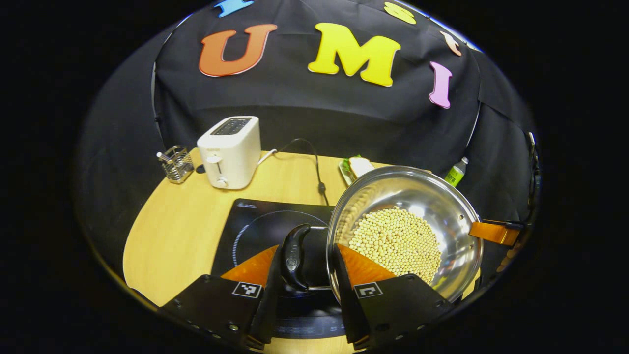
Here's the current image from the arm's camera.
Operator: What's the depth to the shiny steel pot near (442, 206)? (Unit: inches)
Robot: 8.3 inches
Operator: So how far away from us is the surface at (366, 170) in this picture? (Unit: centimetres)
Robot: 49.0 centimetres
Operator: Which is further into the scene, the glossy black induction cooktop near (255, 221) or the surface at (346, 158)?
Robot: the surface at (346, 158)
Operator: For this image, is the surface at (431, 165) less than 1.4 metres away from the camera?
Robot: yes
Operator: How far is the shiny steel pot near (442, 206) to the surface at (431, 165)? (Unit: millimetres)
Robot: 658 millimetres
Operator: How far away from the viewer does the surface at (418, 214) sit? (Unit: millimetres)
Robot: 229 millimetres
